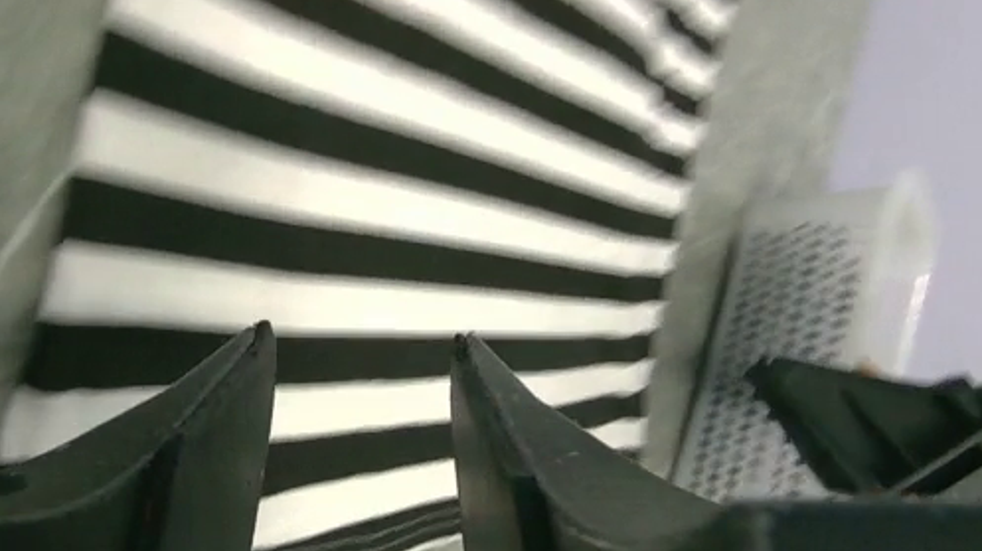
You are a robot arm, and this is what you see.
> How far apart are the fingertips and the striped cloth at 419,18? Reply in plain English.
0.167 m, roughly.
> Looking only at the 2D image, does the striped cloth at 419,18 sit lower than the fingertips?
No.
